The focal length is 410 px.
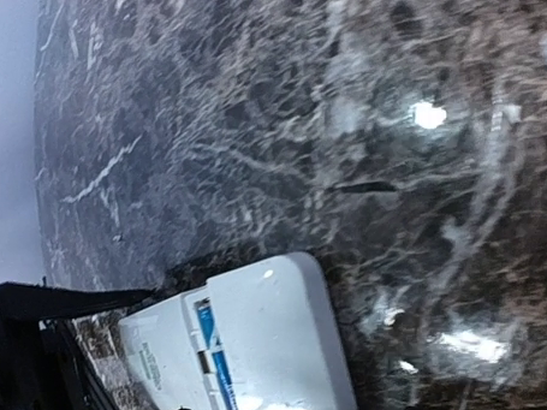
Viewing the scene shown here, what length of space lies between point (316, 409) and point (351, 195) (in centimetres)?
5.7

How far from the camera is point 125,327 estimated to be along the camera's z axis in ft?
0.686

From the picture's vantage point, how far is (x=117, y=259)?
10.25 inches

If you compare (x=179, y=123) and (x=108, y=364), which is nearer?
(x=179, y=123)

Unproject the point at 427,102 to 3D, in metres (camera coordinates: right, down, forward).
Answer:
(0.032, -0.022, 0.081)

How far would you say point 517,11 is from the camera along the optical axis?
63 millimetres

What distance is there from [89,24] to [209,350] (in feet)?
0.911

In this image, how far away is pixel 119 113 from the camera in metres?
0.232

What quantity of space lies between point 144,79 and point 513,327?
19.3cm

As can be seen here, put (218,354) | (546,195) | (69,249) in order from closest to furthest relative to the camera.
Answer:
(546,195) → (218,354) → (69,249)

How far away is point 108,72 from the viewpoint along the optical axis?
0.808 feet

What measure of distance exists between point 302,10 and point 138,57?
12.8cm

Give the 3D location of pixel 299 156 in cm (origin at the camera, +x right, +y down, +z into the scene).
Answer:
(0.7, -1.3, 11.4)

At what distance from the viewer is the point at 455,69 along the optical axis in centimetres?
7.5

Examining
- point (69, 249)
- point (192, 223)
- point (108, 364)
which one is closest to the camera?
point (192, 223)

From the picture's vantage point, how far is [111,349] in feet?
1.029

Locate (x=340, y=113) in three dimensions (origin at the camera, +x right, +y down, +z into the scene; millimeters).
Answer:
(17, -23, 101)

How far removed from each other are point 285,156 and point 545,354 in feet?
0.278

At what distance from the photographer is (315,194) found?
11.0cm

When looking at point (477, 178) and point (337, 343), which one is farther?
point (337, 343)

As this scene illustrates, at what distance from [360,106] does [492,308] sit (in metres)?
0.055

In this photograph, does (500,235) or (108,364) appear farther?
(108,364)

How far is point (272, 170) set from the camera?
12.4 centimetres
